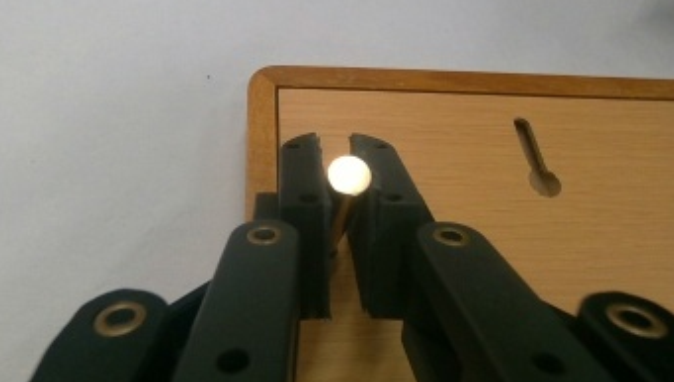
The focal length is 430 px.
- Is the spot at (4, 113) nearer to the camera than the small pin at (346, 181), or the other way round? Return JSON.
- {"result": "small pin at (346, 181)"}
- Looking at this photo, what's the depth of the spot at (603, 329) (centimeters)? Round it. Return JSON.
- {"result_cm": 6}
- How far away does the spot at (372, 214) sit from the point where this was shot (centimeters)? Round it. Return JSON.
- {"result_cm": 8}
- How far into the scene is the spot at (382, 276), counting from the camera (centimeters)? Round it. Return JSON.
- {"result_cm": 8}
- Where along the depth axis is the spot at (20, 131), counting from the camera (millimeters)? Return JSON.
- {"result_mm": 132}
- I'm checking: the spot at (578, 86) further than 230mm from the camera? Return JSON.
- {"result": false}
